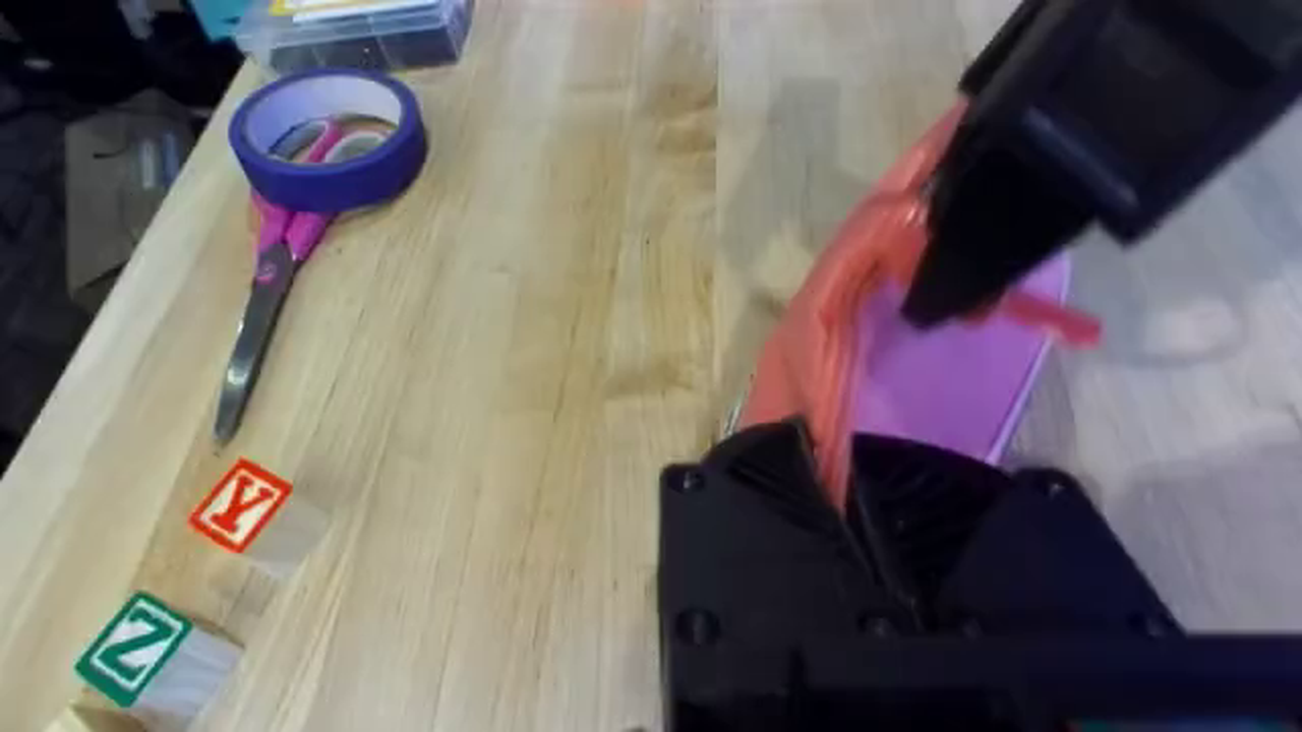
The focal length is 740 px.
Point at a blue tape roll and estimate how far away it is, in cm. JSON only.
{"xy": [328, 92], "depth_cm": 42.1}
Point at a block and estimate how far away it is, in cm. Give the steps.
Position in the image: (259, 521)
Opposite edges: (217, 486), (306, 554)
Apparent span = sqrt((306 - 217)^2 + (554 - 486)^2) = 112 px
Actual span: about 4.1 cm
Depth = focal length * actual span / apparent span = 740 * 4.1 / 112 = 27.1 cm
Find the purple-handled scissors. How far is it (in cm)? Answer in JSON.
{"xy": [291, 230], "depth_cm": 38.2}
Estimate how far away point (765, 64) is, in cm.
42.4
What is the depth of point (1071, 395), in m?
0.287
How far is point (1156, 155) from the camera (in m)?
0.130
